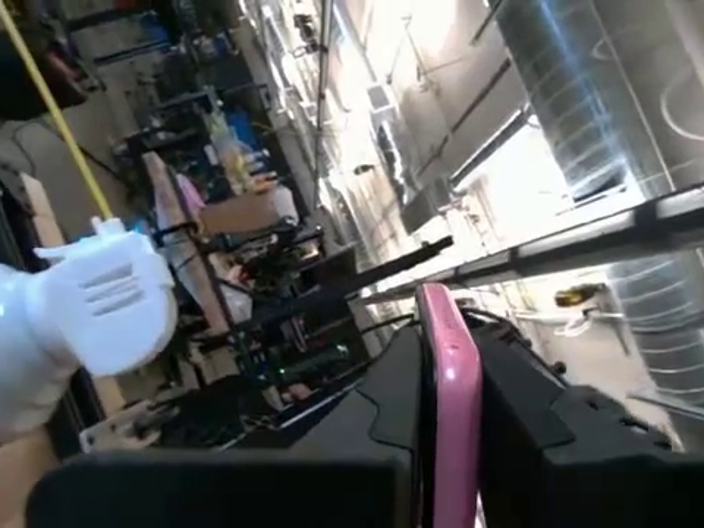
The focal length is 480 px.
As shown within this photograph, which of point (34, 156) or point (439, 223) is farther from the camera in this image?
point (439, 223)

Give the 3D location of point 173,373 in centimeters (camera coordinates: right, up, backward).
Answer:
(-112.6, -69.7, -311.5)

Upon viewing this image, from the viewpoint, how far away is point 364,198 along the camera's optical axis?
518.7cm

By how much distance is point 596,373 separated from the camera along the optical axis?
3.81 meters

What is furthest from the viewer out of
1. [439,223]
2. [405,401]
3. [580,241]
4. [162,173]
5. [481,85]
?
[439,223]

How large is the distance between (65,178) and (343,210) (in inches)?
109.91

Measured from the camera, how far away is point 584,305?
12.141 feet

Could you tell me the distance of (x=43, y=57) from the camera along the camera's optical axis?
7.507 ft

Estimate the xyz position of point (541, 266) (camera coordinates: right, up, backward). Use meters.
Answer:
(1.156, -0.013, -2.790)

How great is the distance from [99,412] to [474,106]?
3925 mm

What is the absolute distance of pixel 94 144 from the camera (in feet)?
11.80

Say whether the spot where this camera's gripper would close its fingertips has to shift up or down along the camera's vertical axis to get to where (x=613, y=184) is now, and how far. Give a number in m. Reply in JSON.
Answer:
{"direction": "up", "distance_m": 0.458}

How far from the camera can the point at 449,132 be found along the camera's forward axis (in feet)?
14.37

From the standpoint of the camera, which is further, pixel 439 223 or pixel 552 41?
pixel 439 223

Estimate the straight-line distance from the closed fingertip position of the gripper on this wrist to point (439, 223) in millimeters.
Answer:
4859

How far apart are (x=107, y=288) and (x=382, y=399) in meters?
0.13

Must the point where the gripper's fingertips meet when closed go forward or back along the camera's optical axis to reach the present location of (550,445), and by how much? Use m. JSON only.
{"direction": "back", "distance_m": 0.051}

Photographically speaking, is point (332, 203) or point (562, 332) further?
point (332, 203)

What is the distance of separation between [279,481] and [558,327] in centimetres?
453.6

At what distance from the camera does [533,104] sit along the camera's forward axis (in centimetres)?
284.6

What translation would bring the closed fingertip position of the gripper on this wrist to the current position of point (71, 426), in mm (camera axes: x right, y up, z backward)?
(-278, -130, -349)

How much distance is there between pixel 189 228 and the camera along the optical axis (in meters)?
1.95

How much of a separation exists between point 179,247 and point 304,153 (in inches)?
134.08

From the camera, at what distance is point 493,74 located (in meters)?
3.48

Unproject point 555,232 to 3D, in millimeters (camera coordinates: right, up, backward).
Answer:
(1142, 177, -2571)

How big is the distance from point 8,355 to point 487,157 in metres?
4.10

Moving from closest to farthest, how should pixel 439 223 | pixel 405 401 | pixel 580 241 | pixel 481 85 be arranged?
pixel 405 401, pixel 580 241, pixel 481 85, pixel 439 223
